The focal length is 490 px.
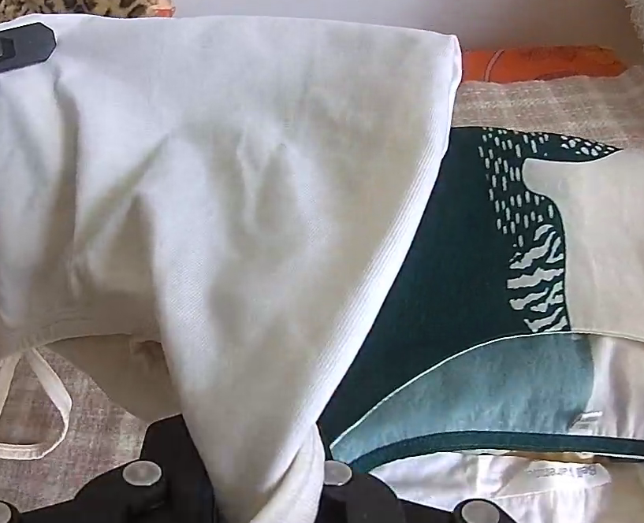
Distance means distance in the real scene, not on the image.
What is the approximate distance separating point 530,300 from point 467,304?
0.03m

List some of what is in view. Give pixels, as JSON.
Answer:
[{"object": "small white garment", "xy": [221, 194]}]

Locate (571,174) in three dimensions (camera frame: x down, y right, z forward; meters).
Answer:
(-0.043, 0.130, 0.224)

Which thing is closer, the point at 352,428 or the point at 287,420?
the point at 287,420

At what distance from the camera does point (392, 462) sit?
18.6cm

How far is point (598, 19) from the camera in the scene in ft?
1.59

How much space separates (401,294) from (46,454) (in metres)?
0.24

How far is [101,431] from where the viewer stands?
0.856 ft

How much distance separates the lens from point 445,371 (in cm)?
19.1

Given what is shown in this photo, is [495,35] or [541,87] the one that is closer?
[541,87]

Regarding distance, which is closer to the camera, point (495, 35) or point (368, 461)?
point (368, 461)

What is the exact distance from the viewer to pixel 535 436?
6.97 inches

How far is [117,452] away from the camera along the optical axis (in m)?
0.25

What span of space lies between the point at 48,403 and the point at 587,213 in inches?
13.46

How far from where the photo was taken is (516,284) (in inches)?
8.06

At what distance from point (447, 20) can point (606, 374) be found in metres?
0.47

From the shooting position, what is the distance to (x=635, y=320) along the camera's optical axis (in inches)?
7.07

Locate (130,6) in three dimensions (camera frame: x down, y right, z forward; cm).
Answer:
(-25.7, -18.1, 40.8)
